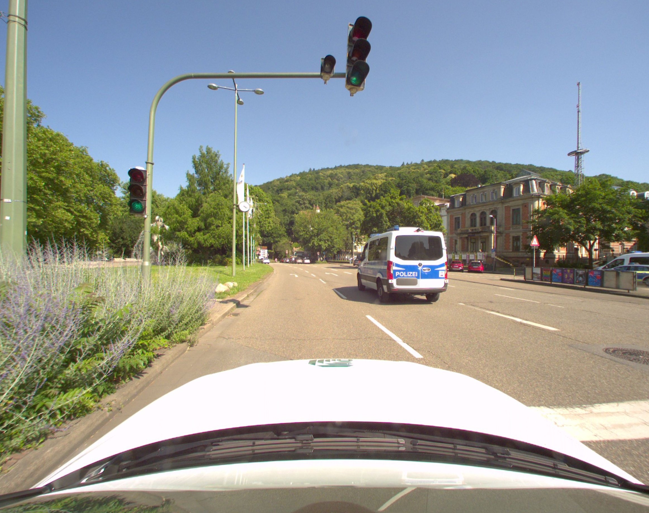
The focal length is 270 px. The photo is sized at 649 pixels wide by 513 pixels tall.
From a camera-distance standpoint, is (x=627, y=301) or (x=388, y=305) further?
(x=627, y=301)

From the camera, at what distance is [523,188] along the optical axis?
4023 cm

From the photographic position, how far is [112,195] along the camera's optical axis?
145 feet

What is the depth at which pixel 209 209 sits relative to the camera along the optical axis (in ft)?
108

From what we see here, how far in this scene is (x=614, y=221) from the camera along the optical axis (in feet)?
89.5

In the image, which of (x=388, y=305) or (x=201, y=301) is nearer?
(x=201, y=301)

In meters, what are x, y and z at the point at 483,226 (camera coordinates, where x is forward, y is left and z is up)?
(42.96, -25.28, 4.75)

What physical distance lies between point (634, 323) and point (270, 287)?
41.8 ft

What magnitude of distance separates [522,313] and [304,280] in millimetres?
12235

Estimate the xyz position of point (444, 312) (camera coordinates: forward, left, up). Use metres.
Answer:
(7.24, -3.20, -1.47)

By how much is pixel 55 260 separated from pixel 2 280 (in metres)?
1.79

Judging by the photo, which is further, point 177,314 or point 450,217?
point 450,217

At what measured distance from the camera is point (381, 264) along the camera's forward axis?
8.97 m

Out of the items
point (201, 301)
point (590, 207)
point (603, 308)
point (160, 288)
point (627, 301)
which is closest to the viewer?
point (160, 288)

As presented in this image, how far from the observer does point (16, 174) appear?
6294mm

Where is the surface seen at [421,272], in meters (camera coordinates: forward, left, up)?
(8.07, -2.90, -0.46)

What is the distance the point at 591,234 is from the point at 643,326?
97.3ft

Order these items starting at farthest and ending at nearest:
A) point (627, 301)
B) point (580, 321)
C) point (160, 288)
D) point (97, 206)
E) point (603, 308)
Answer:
point (97, 206) → point (627, 301) → point (603, 308) → point (580, 321) → point (160, 288)

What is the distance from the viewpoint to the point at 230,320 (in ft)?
21.7

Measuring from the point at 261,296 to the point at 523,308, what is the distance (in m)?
8.94

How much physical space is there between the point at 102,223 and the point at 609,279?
62767mm

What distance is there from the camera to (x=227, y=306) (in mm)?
7990

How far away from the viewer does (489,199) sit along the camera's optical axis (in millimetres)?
44262
